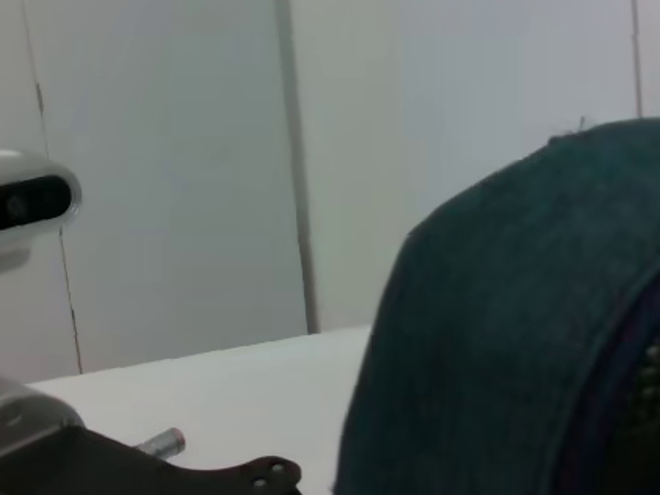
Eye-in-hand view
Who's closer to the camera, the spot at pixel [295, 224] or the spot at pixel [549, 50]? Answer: the spot at pixel [549, 50]
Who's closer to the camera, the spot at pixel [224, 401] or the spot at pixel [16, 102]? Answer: the spot at pixel [224, 401]
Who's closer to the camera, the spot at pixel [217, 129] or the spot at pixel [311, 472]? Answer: the spot at pixel [311, 472]
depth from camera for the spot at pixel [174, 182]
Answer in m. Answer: 1.37 m
